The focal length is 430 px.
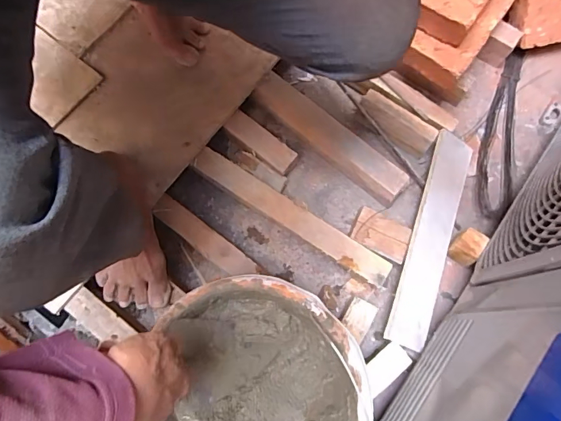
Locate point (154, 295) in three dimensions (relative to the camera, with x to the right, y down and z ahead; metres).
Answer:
(-0.172, 0.116, 0.589)

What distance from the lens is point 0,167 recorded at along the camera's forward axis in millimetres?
198

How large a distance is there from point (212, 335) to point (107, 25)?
52.5cm

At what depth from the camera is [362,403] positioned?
0.467 meters

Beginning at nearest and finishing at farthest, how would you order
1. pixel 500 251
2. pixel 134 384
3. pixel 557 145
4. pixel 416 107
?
pixel 134 384
pixel 500 251
pixel 557 145
pixel 416 107

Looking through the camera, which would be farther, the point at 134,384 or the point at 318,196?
the point at 318,196

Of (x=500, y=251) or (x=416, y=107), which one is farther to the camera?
(x=416, y=107)

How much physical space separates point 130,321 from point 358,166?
0.402 metres

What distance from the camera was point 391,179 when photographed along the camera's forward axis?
636mm

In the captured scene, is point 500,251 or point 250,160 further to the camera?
point 250,160

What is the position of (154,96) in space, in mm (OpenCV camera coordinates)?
(-199, -180, 684)

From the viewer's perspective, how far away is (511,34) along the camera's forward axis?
688 millimetres

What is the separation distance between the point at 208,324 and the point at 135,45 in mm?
469

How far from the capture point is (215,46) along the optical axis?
2.271 feet

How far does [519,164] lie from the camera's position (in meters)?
0.696

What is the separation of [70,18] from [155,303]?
472 millimetres

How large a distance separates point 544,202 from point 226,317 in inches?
16.11

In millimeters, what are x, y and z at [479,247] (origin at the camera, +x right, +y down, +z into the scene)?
(282, 53, 615)

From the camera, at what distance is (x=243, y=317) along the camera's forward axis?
523 mm

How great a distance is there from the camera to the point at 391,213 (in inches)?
27.20

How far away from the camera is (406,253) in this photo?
24.44 inches

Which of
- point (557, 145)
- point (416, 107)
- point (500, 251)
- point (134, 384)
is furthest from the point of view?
point (416, 107)

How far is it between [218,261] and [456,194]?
14.84 inches
